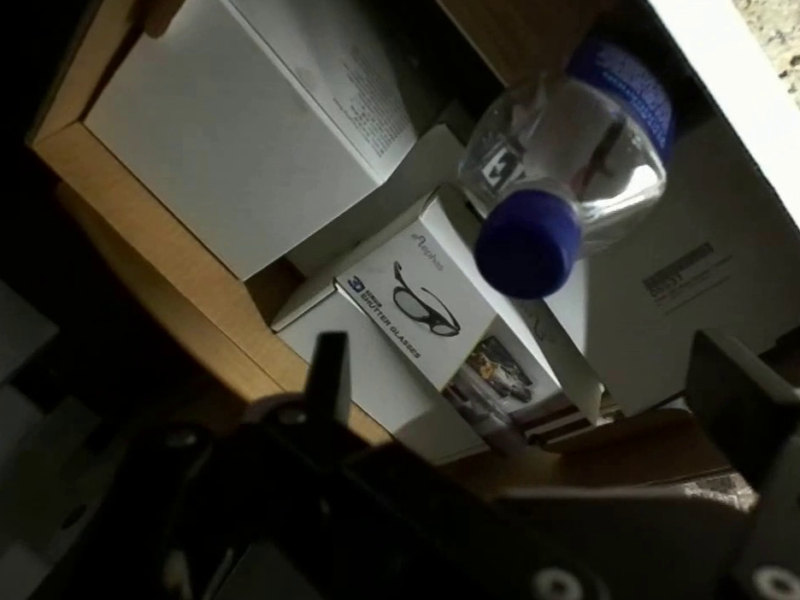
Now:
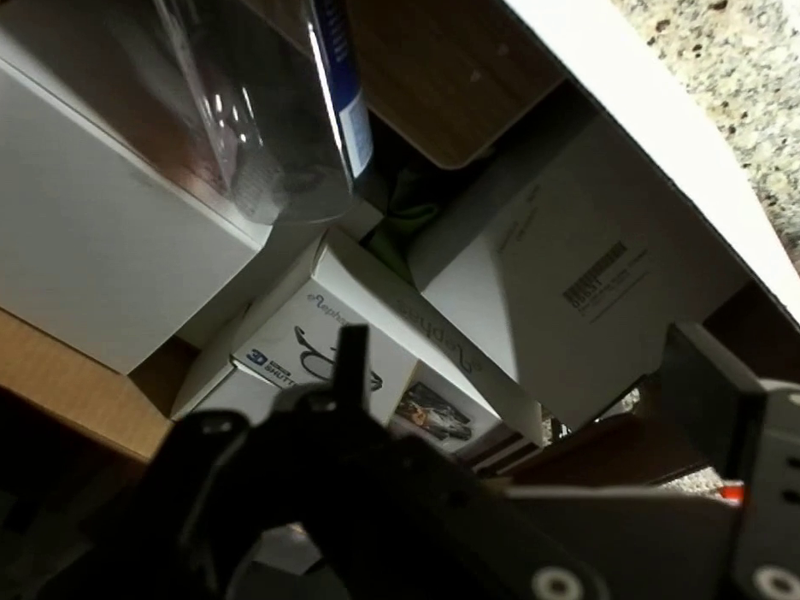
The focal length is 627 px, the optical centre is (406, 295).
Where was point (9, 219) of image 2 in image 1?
[187, 122]
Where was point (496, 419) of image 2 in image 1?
[557, 387]
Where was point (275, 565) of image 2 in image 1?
hidden
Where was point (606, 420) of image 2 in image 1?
[661, 415]
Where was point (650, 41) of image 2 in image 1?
[781, 74]
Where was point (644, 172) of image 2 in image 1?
[743, 179]
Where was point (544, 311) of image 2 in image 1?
[621, 293]
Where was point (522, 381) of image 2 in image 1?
[590, 359]
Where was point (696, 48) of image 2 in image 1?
out of view
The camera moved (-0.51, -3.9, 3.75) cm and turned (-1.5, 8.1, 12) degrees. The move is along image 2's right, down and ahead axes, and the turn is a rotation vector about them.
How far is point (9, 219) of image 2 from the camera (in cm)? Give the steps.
Same point in image 1: (187, 122)
Lens distortion: small
With the camera's turn undone = (187, 122) rotated by (1.5, -8.1, -12) degrees = (44, 155)
Shift in y = 155 − 219 = -64 px
Pixels from centre = 155 − 295 = -140 px
Depth = (focal length × move down − pixels from centre × move ahead) / shift = (627 × (-3.9) − (-140) × 3.75) / (-64) = (-2445.3 − (-525)) / (-64) = -1920.3 / (-64) = 30.0 cm
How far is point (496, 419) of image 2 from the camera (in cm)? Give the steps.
Same point in image 1: (557, 387)
Lens distortion: small
With the camera's turn undone = (557, 387) rotated by (1.5, -8.1, -12) degrees = (480, 345)
Shift in y = 345 − 419 = -74 px
Pixels from centre = 345 − 295 = 50 px
Depth = (focal length × move down − pixels from centre × move ahead) / shift = (627 × (-3.9) − 50 × 3.75) / (-74) = (-2445.3 − 187.5) / (-74) = -2632.8 / (-74) = 35.6 cm
